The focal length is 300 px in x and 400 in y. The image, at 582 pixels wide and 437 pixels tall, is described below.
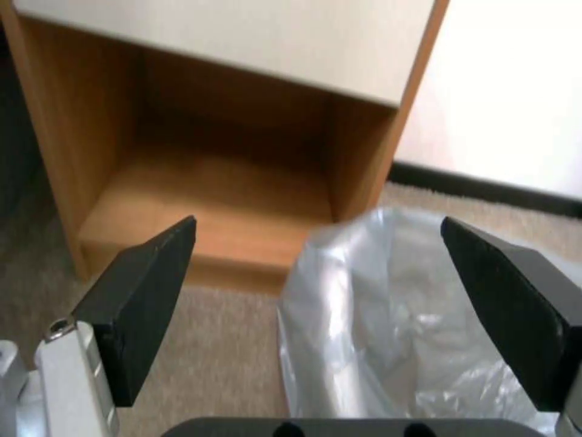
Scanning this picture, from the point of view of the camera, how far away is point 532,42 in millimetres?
593

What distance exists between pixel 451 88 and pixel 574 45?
0.240 m

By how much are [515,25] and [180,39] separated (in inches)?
25.48

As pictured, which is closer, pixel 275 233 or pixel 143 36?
pixel 143 36

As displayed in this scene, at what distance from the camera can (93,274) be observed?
1.427 ft

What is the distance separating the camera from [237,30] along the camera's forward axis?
267mm

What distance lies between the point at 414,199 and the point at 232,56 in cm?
58.8

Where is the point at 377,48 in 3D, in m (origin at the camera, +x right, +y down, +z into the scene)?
(0.083, -0.120, 0.279)

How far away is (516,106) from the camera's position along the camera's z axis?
65.9 centimetres

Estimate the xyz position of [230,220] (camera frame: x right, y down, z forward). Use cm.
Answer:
(-9.4, 0.4, 46.9)

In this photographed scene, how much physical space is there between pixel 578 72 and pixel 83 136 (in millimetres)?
933

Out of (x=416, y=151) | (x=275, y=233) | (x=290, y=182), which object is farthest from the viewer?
(x=416, y=151)

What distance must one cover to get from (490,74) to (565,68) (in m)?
0.157

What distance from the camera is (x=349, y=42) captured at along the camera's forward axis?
276mm

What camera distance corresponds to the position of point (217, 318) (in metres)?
0.443

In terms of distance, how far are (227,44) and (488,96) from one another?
2.057 feet

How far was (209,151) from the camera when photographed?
22.17 inches

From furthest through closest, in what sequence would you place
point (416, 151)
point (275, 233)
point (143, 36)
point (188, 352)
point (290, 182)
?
point (416, 151) > point (290, 182) > point (275, 233) > point (188, 352) > point (143, 36)

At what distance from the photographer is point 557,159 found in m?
0.728

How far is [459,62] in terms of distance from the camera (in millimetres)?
610

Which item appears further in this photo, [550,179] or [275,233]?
[550,179]

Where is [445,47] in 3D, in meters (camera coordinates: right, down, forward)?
(0.317, -0.258, 0.596)

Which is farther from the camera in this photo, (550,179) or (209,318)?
(550,179)
